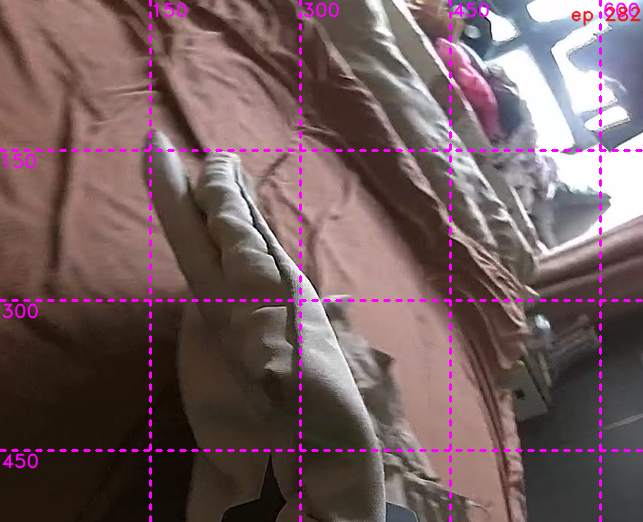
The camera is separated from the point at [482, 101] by 1.70 metres.
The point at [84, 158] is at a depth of 0.34 metres.
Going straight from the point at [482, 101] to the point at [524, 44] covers 0.63 metres.
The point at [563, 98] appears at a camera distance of 2.03 metres.
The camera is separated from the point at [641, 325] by 1.85 metres.
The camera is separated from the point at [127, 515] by 0.22 metres.
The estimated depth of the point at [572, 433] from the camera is 1.73 metres.
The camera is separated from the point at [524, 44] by 1.96 metres.
